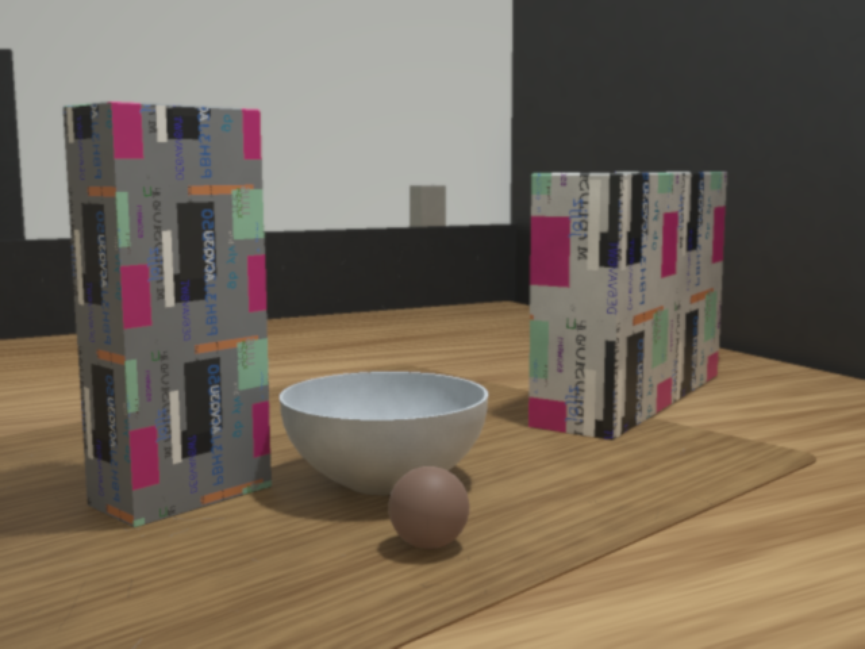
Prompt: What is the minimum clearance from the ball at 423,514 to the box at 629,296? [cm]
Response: approximately 20.4 centimetres

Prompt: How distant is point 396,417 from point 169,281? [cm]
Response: approximately 18.3 centimetres

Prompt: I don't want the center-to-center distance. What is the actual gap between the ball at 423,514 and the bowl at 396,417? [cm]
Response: approximately 2.6 centimetres

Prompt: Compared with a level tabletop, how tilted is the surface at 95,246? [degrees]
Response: approximately 90 deg

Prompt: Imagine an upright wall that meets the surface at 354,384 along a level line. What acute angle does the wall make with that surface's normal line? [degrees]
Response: approximately 85 deg

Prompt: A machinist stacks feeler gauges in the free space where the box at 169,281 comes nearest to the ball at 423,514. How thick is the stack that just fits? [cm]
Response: approximately 10.9 centimetres

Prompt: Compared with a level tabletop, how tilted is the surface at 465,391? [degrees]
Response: approximately 85 deg

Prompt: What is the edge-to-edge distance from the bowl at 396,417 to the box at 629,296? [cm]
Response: approximately 9.6 centimetres

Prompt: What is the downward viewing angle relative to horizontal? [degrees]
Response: approximately 9 deg

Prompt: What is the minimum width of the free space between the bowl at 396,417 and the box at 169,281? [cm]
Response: approximately 0.6 centimetres

